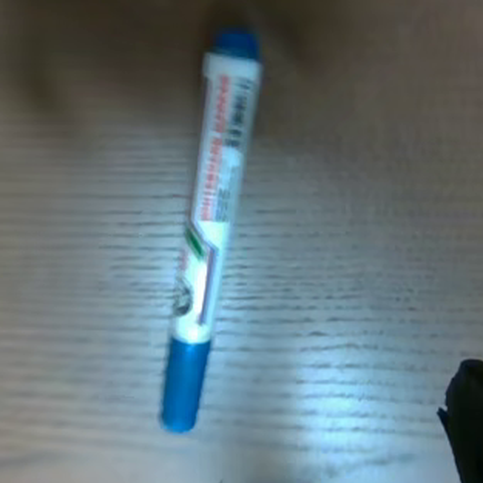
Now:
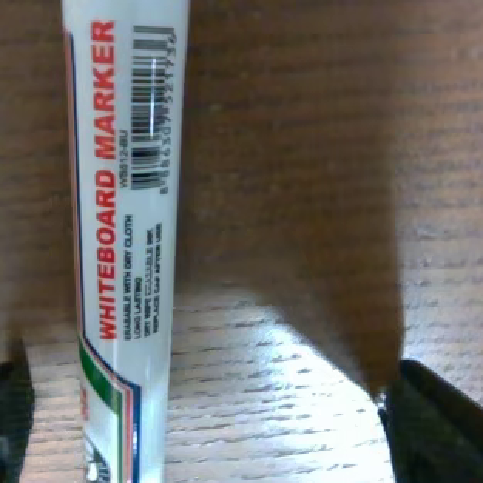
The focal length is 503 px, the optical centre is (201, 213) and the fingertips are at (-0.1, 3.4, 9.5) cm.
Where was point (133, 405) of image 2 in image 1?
[211, 259]
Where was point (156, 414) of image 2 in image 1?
[220, 269]
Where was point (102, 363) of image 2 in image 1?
[198, 234]
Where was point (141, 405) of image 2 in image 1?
[215, 259]
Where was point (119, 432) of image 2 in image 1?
[201, 275]
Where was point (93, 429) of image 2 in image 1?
[188, 273]
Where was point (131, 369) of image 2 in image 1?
[213, 238]
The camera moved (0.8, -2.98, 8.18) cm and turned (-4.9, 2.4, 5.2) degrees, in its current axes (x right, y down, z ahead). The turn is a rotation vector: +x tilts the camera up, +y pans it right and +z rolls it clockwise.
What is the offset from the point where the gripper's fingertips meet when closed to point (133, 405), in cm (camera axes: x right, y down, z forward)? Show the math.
In image 1: (211, 259)
Lens distortion: small
Corrected for the turn = (211, 259) rotated by (4.9, -2.4, -5.2) degrees = (192, 216)
Shift in y = 216 - 405 = -189 px
Pixels from centre = 216 - 213 = 3 px
Depth = (focal length · move down - pixels from centre · move ahead) / shift = (503 · (-2.98) - 3 · 8.18) / (-189) = (-1498.94 - 24.54) / (-189) = -1523.48 / (-189) = 8.1 cm
Right of the camera = (x - centre x) · depth / focal length = (133 - 201) · 8.1 / 503 = -1.1 cm
Down from the camera = (y - centre y) · depth / focal length = (405 - 213) · 8.1 / 503 = 3.1 cm
From the fingertips = (right, down, depth) - fingertips = (-1.1, 3.1, 8.1) - (-0.1, 3.4, 9.5) = (-1.0, -0.3, -1.4) cm
Between the fingers? yes
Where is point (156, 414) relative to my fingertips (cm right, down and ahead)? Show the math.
In image 1: (220, 269)
Lens distortion: small
Corrected for the turn = (220, 269) rotated by (4.9, -2.4, -5.2) degrees = (202, 225)
Shift in y = 225 - 414 = -189 px
Pixels from centre = 225 - 213 = 12 px
Depth = (focal length · move down - pixels from centre · move ahead) / shift = (503 · (-2.98) - 12 · 8.18) / (-189) = (-1498.94 - 98.16) / (-189) = -1597.1 / (-189) = 8.5 cm
Right of the camera = (x - centre x) · depth / focal length = (156 - 201) · 8.5 / 503 = -0.8 cm
Down from the camera = (y - centre y) · depth / focal length = (414 - 213) · 8.5 / 503 = 3.4 cm
From the fingertips = (right, down, depth) - fingertips = (-0.8, 3.4, 8.5) - (-0.1, 3.4, 9.5) = (-0.7, 0.0, -1.0) cm
Between the fingers? yes
